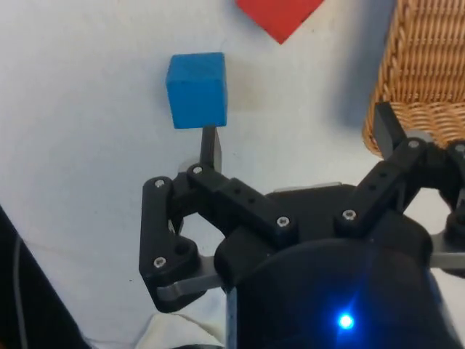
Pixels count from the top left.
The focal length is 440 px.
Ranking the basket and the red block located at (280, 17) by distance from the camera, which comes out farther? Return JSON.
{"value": "basket"}

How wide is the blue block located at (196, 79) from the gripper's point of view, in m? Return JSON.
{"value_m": 0.050}

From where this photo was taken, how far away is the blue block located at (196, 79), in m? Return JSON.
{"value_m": 0.377}

